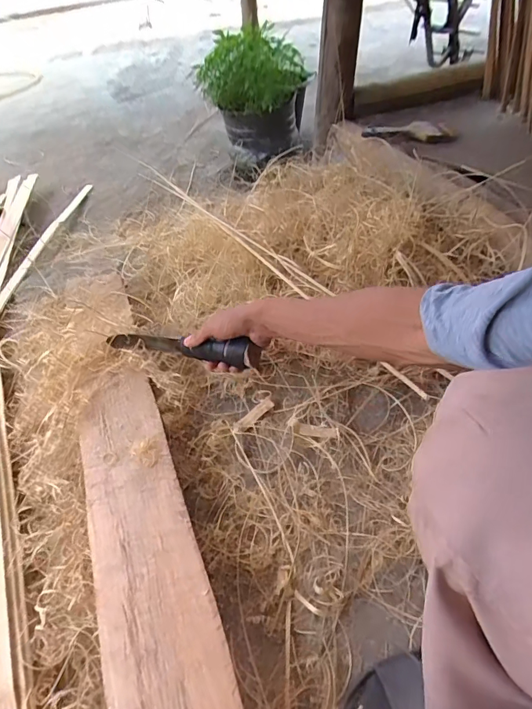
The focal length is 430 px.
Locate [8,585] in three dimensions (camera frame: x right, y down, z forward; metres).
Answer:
(-0.327, 0.293, 0.547)

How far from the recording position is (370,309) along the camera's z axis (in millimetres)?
442

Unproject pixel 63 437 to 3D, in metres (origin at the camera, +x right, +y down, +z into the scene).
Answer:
(-0.320, 0.130, 0.682)

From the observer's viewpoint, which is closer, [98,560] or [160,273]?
[98,560]

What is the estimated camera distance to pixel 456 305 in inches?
13.81

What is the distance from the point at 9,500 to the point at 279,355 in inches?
19.48

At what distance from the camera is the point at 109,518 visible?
0.563m

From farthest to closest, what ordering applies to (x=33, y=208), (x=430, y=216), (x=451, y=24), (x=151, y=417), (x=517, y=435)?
(x=33, y=208) → (x=451, y=24) → (x=430, y=216) → (x=151, y=417) → (x=517, y=435)

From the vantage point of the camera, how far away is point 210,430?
719 mm

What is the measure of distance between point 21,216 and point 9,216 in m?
0.031

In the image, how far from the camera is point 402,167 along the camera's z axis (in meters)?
0.893

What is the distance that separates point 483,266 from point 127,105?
210.3 cm

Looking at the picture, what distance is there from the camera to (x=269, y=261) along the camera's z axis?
0.854 meters

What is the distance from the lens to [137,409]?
676 millimetres

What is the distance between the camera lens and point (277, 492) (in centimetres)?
65.3

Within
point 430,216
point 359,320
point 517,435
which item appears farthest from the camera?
point 430,216

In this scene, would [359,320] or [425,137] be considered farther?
[425,137]

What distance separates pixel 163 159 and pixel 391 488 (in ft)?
4.869

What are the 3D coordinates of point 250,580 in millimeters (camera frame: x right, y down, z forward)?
(-21, 303, 578)

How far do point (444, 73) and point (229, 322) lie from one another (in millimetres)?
1138

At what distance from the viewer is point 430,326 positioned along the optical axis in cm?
37.4

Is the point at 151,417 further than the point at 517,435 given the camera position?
Yes

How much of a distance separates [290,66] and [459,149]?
55.3cm
